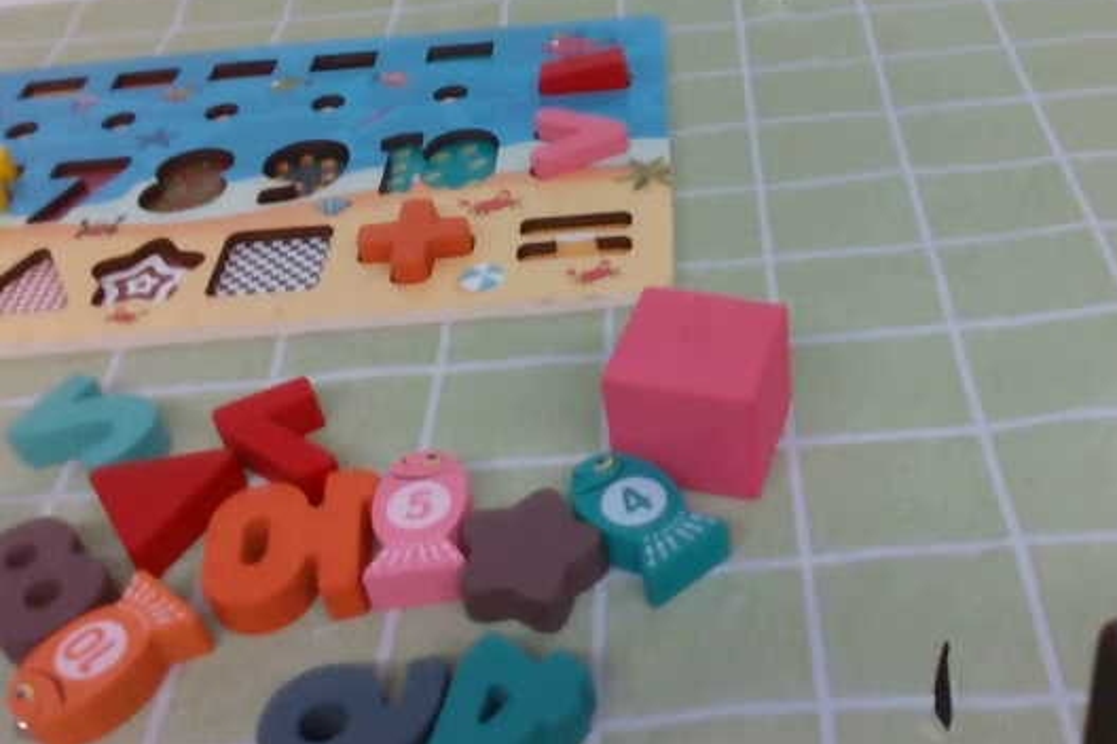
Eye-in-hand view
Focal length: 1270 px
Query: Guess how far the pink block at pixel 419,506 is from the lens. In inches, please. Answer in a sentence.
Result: The camera is separated from the pink block at pixel 419,506 by 12.3 in.
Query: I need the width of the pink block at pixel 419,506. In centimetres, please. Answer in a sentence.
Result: To grasp the pink block at pixel 419,506, the gripper must open about 2.1 cm.
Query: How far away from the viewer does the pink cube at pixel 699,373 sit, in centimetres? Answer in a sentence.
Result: The pink cube at pixel 699,373 appears at a camera distance of 30.8 cm.
